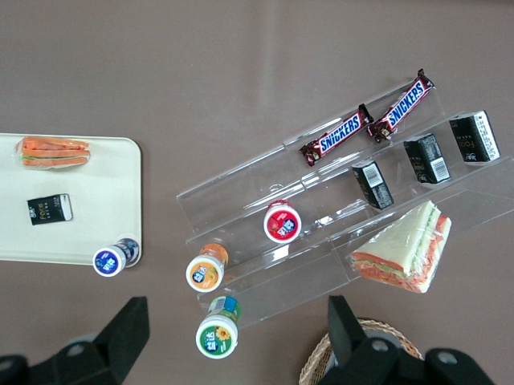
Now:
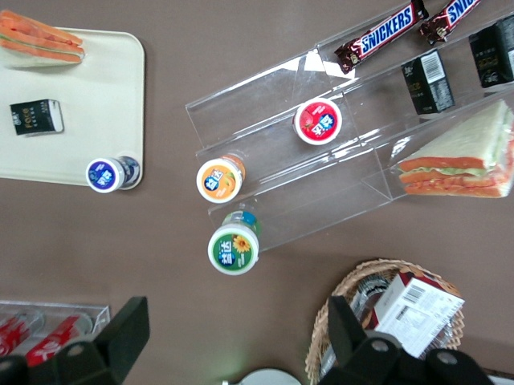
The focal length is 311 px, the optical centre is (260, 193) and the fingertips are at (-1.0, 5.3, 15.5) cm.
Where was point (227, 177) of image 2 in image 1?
[211, 271]
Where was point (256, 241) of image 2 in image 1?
[235, 329]
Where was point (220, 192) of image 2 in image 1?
[206, 283]
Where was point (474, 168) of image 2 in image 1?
[399, 271]
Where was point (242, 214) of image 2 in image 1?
[225, 300]
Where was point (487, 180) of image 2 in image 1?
[411, 280]
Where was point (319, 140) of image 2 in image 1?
[284, 239]
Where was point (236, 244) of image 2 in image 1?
[218, 334]
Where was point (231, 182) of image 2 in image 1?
[214, 275]
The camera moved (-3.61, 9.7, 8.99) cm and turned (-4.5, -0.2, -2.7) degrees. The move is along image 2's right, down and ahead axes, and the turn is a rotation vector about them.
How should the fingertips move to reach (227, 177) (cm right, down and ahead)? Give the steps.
In image 1: (211, 271)
Lens distortion: small
With the camera's turn undone = (211, 271) rotated by (4.5, 0.2, 2.7) degrees = (210, 243)
Disparity in y = 243 - 177 = 66 px
Pixels from centre = 243 - 193 = 50 px
Depth = (focal length · move down - pixels from centre · move ahead) / disparity = (311 · 9.7 - 50 · 8.99) / 66 = (3016.7 - 449.5) / 66 = 2567.2 / 66 = 38.9 cm
Right of the camera = (x - centre x) · depth / focal length = (227 - 260) · 38.9 / 311 = -4.1 cm
Down from the camera = (y - centre y) · depth / focal length = (177 - 193) · 38.9 / 311 = -2.0 cm
From the fingertips = (right, down, depth) - fingertips = (-4.1, -2.0, 38.9) - (-1.0, 5.3, 15.5) = (-3.1, -7.3, 23.4) cm
Is that point where the fingertips would close? no
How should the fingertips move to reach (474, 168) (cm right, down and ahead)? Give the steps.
In image 1: (399, 271)
Lens distortion: small
With the camera's turn undone = (399, 271) rotated by (4.5, 0.2, 2.7) degrees = (395, 252)
Disparity in y = 252 - 168 = 84 px
Pixels from centre = 252 - 193 = 59 px
Depth = (focal length · move down - pixels from centre · move ahead) / disparity = (311 · 9.7 - 59 · 8.99) / 84 = (3016.7 - 530.41) / 84 = 2486.29 / 84 = 29.6 cm
Right of the camera ≈ 20.6 cm
Down from the camera ≈ -2.4 cm
From the fingertips = (right, down, depth) - fingertips = (20.6, -2.4, 29.6) - (-1.0, 5.3, 15.5) = (21.6, -7.7, 14.1) cm
Is that point where the fingertips would close? no
